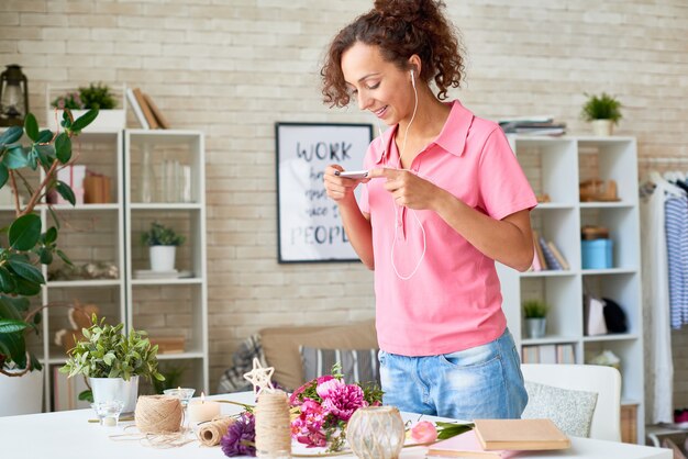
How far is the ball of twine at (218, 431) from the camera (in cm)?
169.6
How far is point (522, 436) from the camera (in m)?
1.520
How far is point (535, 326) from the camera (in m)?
4.930
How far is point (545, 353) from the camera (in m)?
4.891
